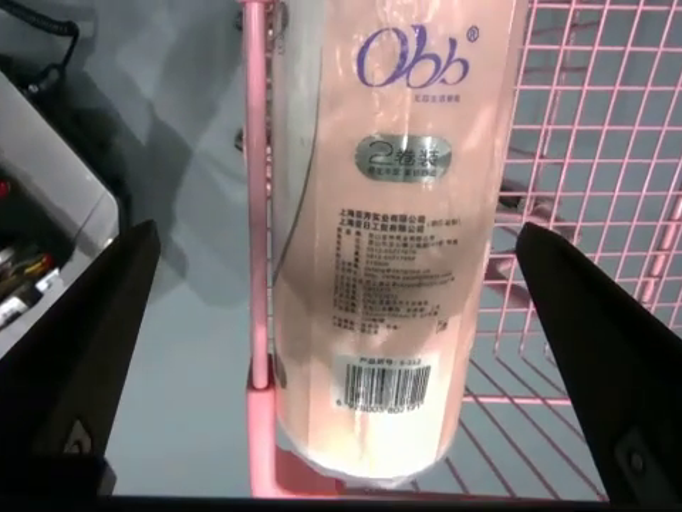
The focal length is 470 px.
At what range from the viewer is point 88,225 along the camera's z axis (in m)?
0.643

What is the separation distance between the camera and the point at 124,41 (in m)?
0.740

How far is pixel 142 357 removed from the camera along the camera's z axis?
3.204 feet

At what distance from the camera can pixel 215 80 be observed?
78.0 centimetres

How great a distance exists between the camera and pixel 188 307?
94.0 centimetres

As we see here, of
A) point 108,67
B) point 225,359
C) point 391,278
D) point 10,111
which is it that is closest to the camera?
point 391,278

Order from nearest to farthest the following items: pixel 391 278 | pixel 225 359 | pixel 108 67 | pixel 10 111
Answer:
pixel 391 278 < pixel 10 111 < pixel 108 67 < pixel 225 359

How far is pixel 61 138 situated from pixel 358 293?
61.5 cm

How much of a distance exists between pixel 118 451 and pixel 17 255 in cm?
60.3

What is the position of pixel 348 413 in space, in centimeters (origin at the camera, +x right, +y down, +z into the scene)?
(0.2, 5.4, 16.2)

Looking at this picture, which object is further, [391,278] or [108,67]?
[108,67]

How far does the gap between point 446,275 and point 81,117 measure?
2.705 ft

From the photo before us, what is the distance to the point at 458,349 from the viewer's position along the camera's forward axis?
6.43 inches

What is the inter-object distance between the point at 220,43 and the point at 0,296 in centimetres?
56.9

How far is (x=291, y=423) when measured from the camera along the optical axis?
0.179 m

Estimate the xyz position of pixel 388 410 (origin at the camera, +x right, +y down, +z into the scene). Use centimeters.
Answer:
(1.6, 5.2, 15.9)

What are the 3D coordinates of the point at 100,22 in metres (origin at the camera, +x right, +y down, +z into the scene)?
(-0.391, -0.380, 0.725)

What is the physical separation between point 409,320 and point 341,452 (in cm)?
5.8

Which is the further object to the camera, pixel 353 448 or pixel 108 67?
pixel 108 67

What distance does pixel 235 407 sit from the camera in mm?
1070

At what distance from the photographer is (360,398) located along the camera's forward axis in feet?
0.520

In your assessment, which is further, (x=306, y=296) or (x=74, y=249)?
(x=74, y=249)

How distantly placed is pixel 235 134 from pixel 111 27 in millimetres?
259
